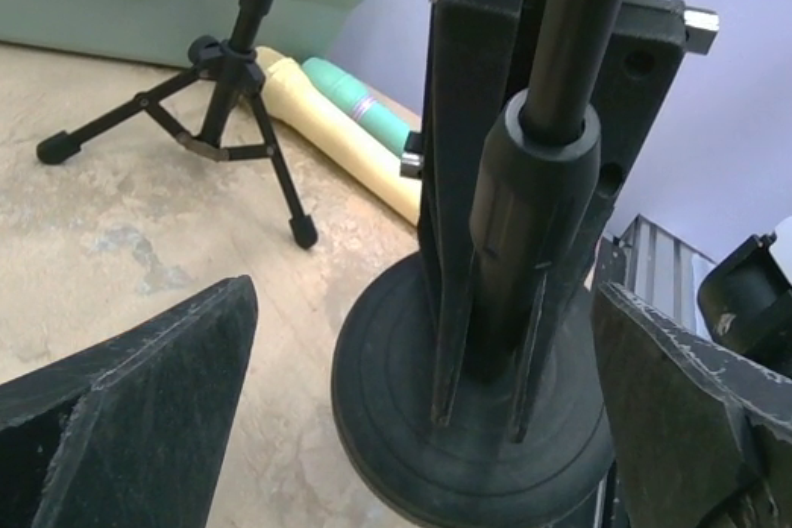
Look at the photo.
If only the left half of the picture were blacked out, would the small tripod at (225, 61) be mostly blacked out too? Yes.
With the least rotation, the arm should get the small tripod at (225, 61) off the edge of the image. Should the camera yaw left or right? Right.
